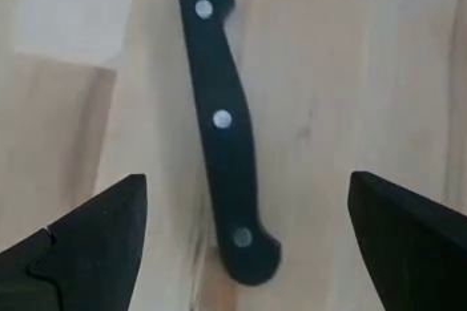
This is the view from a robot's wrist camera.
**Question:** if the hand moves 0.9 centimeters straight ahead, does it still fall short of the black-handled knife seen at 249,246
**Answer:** Yes

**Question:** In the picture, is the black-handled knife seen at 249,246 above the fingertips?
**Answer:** No

